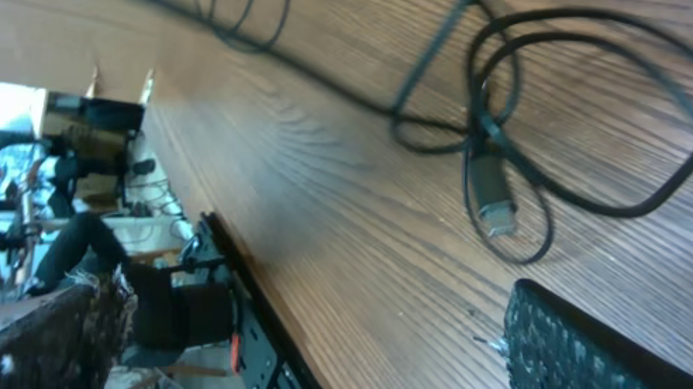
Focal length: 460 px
Relative to my gripper, is the small plug at x=489, y=185 on the left or the right? Answer: right
